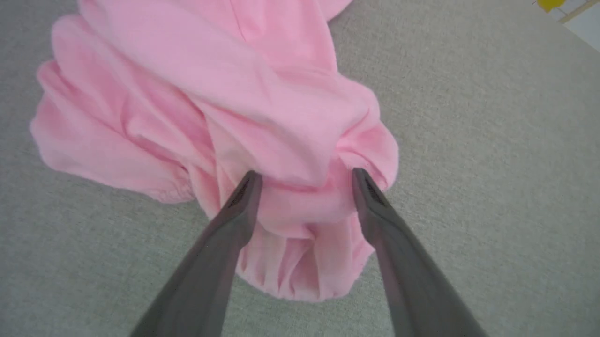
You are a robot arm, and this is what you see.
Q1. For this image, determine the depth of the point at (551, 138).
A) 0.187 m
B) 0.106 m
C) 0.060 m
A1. A) 0.187 m

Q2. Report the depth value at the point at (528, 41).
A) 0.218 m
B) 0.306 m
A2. A) 0.218 m

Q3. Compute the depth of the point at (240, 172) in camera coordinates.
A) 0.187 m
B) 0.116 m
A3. B) 0.116 m

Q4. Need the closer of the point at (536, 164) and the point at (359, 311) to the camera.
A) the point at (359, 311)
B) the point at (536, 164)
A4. A) the point at (359, 311)

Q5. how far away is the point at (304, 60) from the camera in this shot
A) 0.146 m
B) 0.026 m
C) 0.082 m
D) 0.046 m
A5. A) 0.146 m

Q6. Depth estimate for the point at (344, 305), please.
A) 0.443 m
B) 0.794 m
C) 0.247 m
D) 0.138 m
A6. D) 0.138 m

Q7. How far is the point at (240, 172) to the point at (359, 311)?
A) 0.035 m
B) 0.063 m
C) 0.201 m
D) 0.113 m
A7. D) 0.113 m

